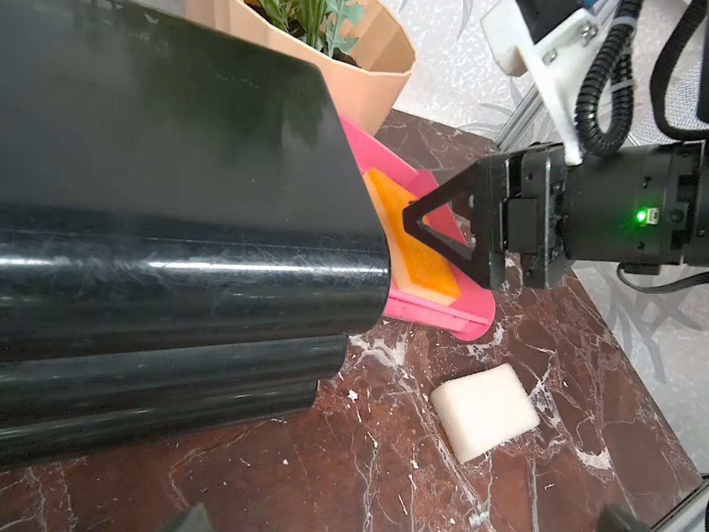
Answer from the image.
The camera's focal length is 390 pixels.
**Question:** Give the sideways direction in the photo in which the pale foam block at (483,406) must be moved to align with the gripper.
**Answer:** left

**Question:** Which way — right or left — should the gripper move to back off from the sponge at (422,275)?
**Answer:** left

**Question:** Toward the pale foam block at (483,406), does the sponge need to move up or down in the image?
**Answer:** down

